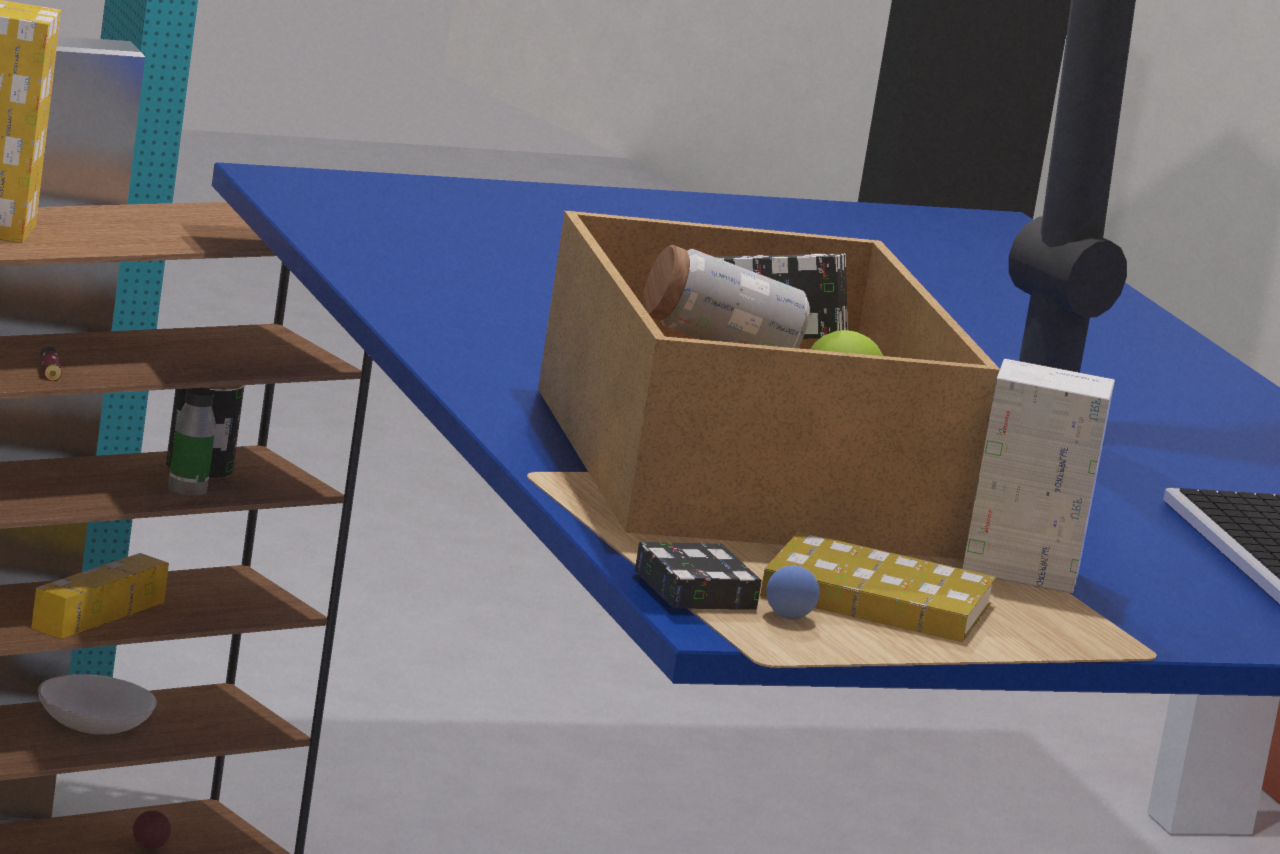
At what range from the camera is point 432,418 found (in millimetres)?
4199

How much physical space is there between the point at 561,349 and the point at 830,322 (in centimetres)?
25.0

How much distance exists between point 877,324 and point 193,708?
1.261 m

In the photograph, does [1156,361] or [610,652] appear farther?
[610,652]

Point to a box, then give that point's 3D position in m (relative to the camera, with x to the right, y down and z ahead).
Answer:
(1038, 475), at (0.334, 0.041, 3.887)

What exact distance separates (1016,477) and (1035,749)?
2078 millimetres

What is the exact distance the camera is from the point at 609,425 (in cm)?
397.2

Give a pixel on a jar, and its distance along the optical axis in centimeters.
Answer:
(723,301), 400.7 centimeters

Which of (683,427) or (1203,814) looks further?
(1203,814)

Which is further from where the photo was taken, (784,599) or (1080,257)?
(1080,257)

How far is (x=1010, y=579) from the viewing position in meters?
3.915

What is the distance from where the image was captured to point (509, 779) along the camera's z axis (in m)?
5.545

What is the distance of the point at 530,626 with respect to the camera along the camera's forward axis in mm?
6088

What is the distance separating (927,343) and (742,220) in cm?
94.3

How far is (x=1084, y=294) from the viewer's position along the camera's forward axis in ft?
14.171

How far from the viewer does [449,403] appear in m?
4.176

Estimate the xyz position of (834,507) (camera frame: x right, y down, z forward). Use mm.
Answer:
(164, 68, 3917)

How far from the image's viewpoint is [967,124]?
6.277 meters

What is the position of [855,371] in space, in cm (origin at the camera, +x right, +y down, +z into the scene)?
(18.0, -4.6, 388.3)
